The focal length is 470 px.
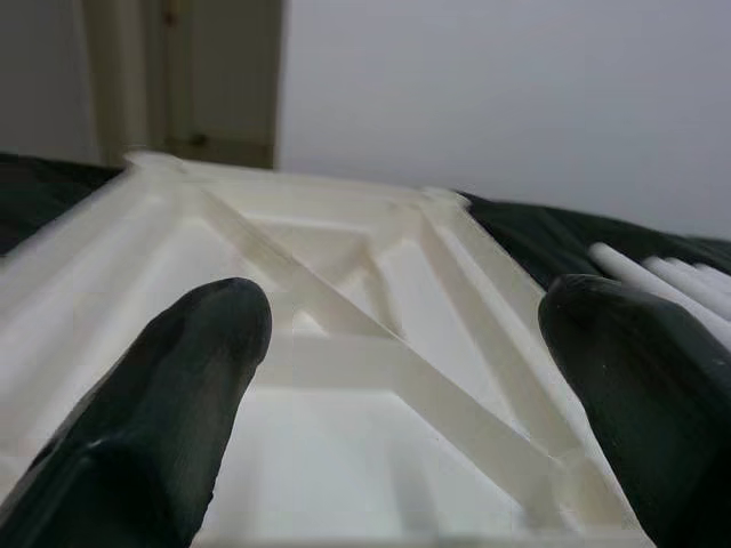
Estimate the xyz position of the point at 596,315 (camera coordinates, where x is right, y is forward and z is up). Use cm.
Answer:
(3.9, 8.0, -0.8)

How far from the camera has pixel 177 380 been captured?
0.205ft

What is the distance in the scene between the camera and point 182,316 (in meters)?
0.07

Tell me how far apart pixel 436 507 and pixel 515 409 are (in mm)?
68

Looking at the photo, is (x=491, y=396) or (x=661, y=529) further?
(x=491, y=396)

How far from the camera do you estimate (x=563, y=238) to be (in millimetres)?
495

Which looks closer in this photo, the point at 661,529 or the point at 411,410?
the point at 661,529

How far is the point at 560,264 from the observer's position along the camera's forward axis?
419 mm

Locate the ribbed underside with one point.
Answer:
(367, 343)

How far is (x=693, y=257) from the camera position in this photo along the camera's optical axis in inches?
21.63

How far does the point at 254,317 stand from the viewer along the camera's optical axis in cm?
9.2

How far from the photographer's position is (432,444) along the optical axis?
21.6 cm

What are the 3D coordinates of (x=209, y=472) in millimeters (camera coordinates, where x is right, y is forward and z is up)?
(-26, 74, -32)

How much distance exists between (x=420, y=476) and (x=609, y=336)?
0.492 feet

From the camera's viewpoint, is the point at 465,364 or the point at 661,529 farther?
the point at 465,364

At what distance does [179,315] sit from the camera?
7.5 centimetres

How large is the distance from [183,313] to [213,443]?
2.1 cm

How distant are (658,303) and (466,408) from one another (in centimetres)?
14.6
